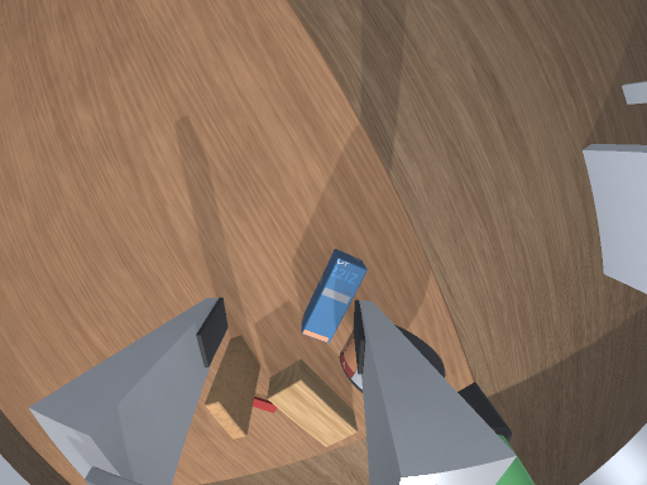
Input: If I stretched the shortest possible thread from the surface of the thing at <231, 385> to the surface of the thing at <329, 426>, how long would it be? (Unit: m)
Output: 0.016
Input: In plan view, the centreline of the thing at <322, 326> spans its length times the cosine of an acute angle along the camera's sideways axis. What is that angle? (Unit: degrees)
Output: 66
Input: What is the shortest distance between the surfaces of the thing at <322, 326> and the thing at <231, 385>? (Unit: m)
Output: 0.058
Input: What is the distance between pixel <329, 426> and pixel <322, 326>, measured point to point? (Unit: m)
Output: 0.111
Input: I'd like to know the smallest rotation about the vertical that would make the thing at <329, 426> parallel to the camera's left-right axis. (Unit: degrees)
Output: 54
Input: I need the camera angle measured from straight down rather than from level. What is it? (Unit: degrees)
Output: 14
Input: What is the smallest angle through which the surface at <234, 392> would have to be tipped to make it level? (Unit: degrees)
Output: 90
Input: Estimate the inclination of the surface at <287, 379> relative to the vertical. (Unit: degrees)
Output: 1
